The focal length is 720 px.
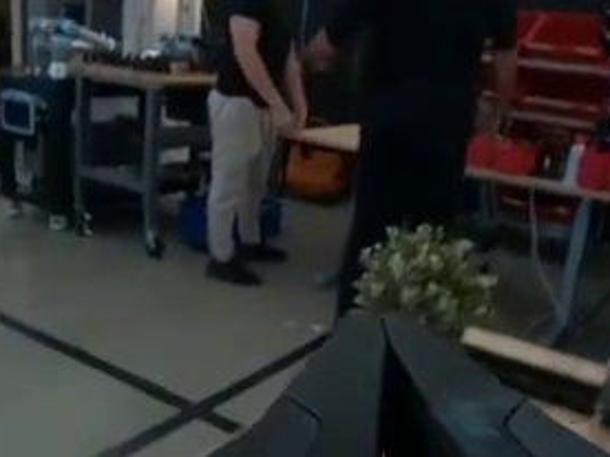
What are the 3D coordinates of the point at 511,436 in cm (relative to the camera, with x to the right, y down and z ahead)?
(2.0, 2.0, 6.7)

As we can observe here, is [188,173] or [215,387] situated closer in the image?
[215,387]

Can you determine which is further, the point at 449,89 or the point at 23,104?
the point at 23,104

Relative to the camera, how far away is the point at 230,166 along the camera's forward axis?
354.8 cm

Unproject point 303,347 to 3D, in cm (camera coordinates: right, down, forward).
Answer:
(-0.3, 51.2, 307.2)

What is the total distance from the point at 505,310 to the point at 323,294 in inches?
35.43

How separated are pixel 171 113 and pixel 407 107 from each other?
241.1cm

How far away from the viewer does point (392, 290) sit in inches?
35.25

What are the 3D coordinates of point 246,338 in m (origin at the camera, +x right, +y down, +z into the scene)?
(-0.249, 0.475, 3.088)

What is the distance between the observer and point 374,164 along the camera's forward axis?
2232mm

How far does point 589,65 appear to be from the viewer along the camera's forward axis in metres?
4.323

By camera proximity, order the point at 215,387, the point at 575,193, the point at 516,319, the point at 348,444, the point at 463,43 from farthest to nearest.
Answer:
1. the point at 516,319
2. the point at 575,193
3. the point at 215,387
4. the point at 463,43
5. the point at 348,444

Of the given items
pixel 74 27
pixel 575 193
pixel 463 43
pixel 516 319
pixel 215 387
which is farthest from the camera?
pixel 74 27

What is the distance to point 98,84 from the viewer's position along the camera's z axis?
4.257m

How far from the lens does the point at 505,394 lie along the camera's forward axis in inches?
3.08

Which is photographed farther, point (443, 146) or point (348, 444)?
point (443, 146)

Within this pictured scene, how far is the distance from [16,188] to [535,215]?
10.437ft

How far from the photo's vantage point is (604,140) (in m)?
2.999

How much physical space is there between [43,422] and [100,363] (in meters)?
0.455

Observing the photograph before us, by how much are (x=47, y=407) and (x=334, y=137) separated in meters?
1.997

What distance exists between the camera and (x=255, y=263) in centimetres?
402.2

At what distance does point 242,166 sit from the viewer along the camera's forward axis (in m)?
3.546

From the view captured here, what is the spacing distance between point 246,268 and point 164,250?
578 millimetres
